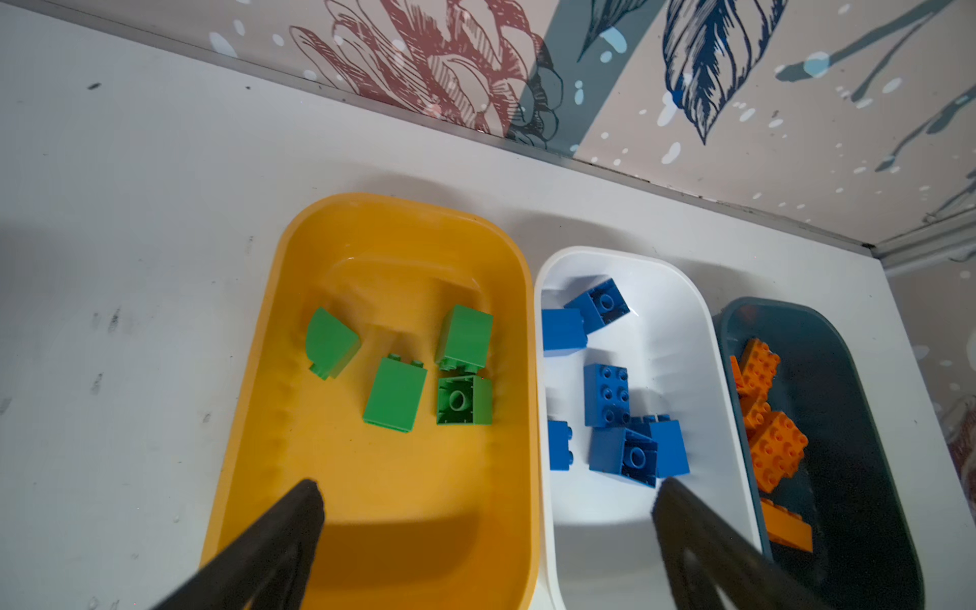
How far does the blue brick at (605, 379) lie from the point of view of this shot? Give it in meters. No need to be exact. 0.29 m
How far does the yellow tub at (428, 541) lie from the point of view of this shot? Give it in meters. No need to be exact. 0.23 m
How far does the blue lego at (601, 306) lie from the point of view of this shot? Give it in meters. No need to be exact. 0.29 m
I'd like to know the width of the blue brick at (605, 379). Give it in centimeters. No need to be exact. 4 cm
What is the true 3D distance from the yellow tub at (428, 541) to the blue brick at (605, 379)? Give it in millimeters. 174 mm
